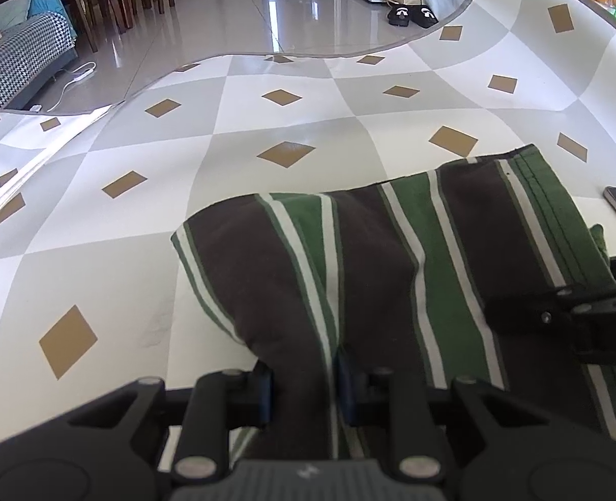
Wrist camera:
The range from the camera to pixel [556, 318] is 12.9 centimetres.
Pixel [531, 303] has a depth from the camera of 14.2 centimetres.
The checkered table cover at [248, 130] has a depth from the camera of 43.6 centimetres.
Checking pixel [120, 168] against the striped garment at [401, 282], the farther from the camera turns out to be pixel [120, 168].
From the lens, pixel [336, 162] is about 34.2 centimetres away.
Between pixel [593, 170] and pixel [78, 94], the one closer to the camera is pixel [593, 170].
From the lens, pixel [79, 48] is about 171.0 centimetres away.
The estimated distance from the checkered table cover at [248, 130] to the striped garment at [401, 282] is 32.6 centimetres.
